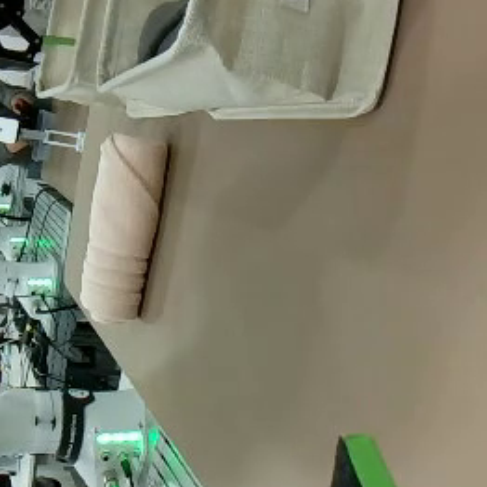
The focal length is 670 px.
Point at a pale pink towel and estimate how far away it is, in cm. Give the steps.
Position in the image: (121, 229)
Edge pixels: (111, 321), (136, 137)
Apparent size = sqrt((136 - 111)**2 + (321 - 137)**2) = 186 px
True size ~ 21.1 cm
Depth = focal length * true size / apparent size = 670 * 21.1 / 186 = 76.0 cm
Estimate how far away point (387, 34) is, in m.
0.365
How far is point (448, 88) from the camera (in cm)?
32.3
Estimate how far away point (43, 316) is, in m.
2.360
